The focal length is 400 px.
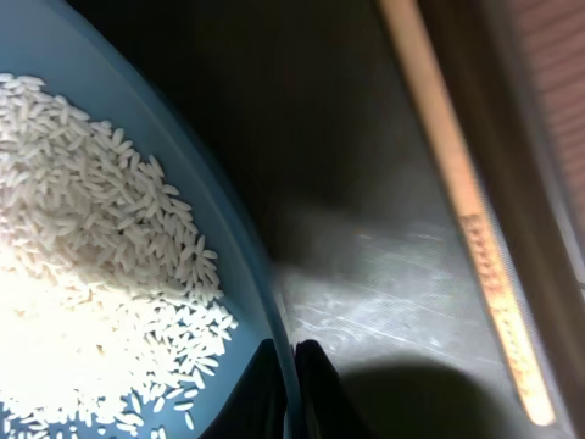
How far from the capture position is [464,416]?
13.0cm

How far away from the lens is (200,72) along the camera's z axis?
108 mm

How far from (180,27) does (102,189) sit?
5.1 cm

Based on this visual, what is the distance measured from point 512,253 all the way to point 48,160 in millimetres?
137

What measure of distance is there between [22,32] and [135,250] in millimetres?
66

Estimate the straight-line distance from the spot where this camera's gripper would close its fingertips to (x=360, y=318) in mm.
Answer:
37

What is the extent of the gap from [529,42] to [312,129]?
0.06 metres

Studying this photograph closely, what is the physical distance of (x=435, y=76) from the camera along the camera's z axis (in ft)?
0.34

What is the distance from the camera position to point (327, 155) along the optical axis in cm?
11.2

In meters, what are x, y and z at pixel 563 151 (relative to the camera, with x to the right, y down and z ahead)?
(0.073, -0.018, 0.107)

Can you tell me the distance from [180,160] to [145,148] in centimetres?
1.1

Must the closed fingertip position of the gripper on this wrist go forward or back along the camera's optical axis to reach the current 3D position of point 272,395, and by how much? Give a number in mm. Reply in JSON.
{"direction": "back", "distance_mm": 26}

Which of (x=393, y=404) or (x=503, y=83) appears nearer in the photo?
(x=503, y=83)

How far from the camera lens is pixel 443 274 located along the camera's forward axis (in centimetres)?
11.8

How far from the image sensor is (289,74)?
0.11 m

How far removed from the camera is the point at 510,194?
111mm

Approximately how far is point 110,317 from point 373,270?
86mm

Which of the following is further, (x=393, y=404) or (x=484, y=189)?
(x=393, y=404)

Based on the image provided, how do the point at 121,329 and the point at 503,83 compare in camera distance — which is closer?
the point at 503,83

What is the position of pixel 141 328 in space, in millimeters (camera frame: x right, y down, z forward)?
(-49, 35, 127)

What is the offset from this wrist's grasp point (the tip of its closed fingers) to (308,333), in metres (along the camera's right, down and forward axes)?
(0.008, 0.003, 0.031)

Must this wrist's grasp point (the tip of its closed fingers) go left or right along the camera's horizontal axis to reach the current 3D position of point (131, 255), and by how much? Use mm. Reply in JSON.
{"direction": "left", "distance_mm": 47}

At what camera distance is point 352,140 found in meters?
0.11

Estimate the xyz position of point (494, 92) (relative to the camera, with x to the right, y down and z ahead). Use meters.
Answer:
(0.053, -0.033, 0.104)

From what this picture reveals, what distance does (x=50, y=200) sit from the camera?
0.381 ft
